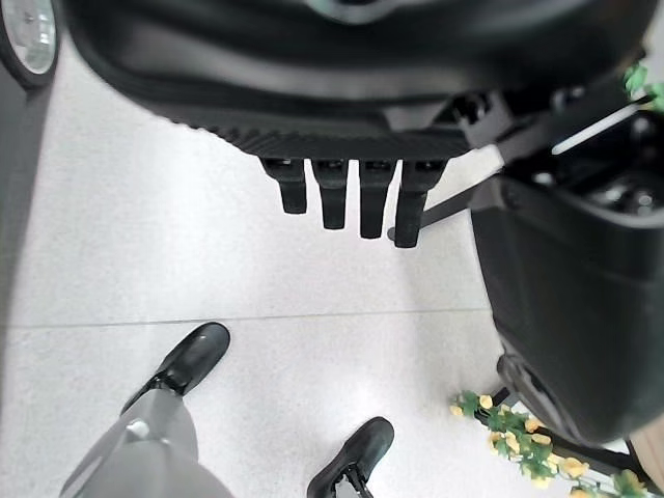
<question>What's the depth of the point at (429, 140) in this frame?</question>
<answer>0.07 metres</answer>
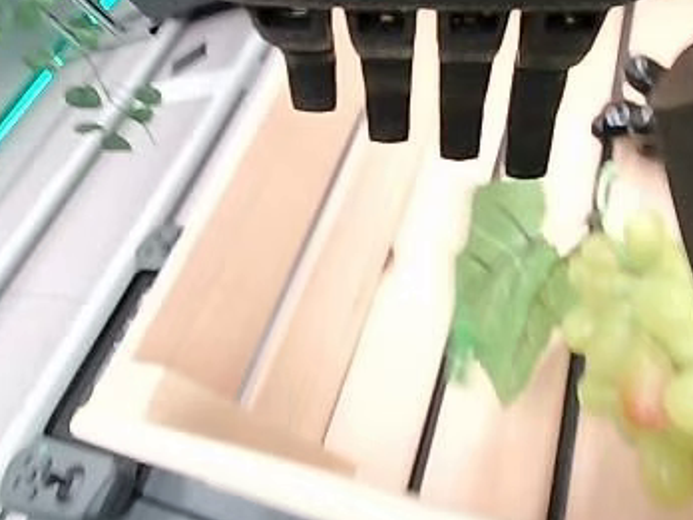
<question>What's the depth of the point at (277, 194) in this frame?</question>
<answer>0.30 metres</answer>
